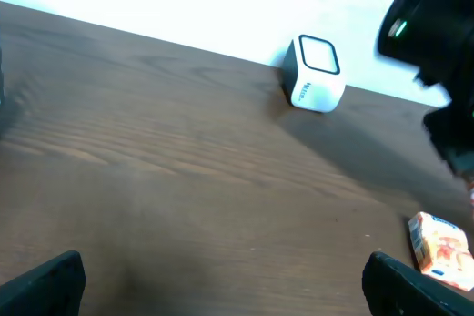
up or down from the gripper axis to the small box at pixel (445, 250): down
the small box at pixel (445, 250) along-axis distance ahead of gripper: 167 mm
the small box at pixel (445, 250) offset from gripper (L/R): 236 mm right
